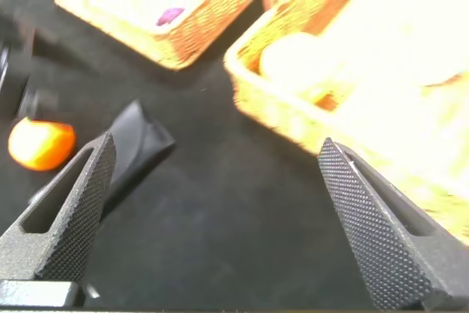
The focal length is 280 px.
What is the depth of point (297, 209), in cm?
26.7
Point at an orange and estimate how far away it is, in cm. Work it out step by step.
Location: (42, 140)
Edge pixels: (8, 140), (72, 150)
Span in pixels = √((72 − 8)² + (150 − 140)²) = 65 px
Physical span ≈ 7.8 cm
Depth = focal length × physical span ÷ span in pixels = 280 × 7.8 ÷ 65 = 33.6 cm
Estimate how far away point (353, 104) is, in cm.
29.5
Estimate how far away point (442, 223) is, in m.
0.22
